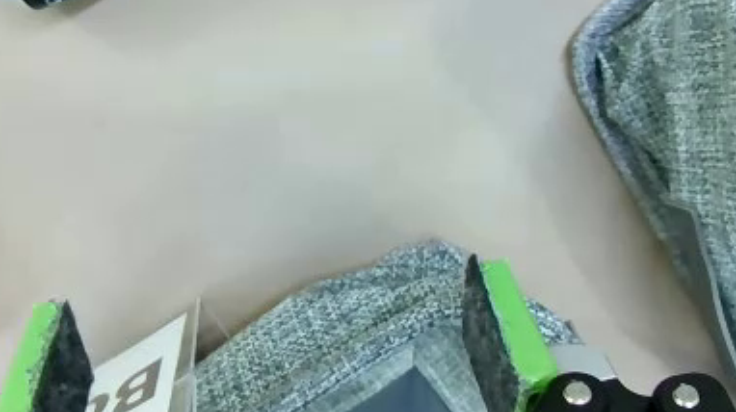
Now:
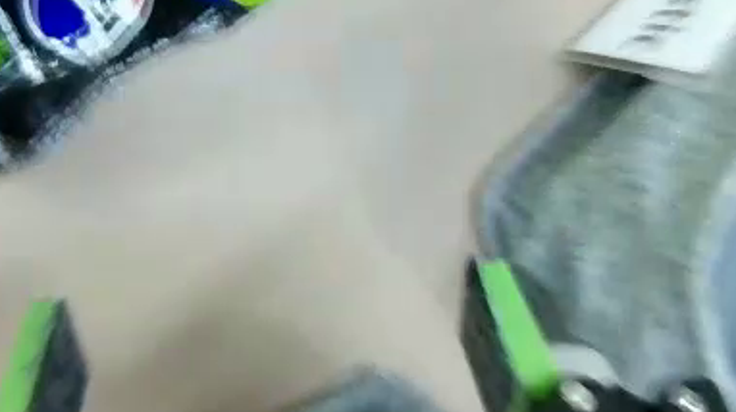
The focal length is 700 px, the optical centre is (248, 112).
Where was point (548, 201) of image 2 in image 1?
[640, 33]
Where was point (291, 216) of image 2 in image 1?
[354, 60]
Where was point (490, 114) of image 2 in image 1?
out of view
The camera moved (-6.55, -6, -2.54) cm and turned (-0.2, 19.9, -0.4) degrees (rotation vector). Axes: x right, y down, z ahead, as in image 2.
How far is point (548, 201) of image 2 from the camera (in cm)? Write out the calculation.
Match in image 1: (640, 33)
Lens distortion: too large to triangulate
Estimated depth: about 25.2 cm
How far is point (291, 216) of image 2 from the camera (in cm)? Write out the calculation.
Match in image 1: (354, 60)
Lens distortion: small
Corrected for the turn = (354, 60) rotated by (0.2, -19.9, 0.4) degrees = (109, 57)
Disparity in x = 109 - 291 = -182 px
Pixels from centre = 109 - 248 = -139 px
Depth = (focal length * move right - pixels from centre * move ahead) / disparity = (700 * (-6.55) - (-139) * (-2.54)) / (-182) = (-4585 - 353.06) / (-182) = -4938.06 / (-182) = 27.1 cm
